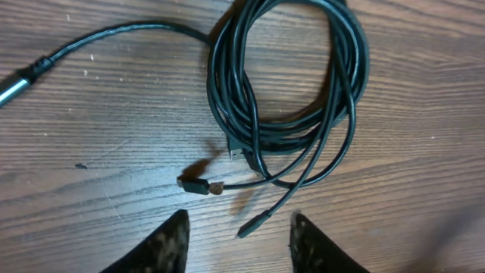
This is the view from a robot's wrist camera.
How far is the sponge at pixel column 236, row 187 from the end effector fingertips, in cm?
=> Not visible.
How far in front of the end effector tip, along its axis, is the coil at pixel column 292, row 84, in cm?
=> 10.8
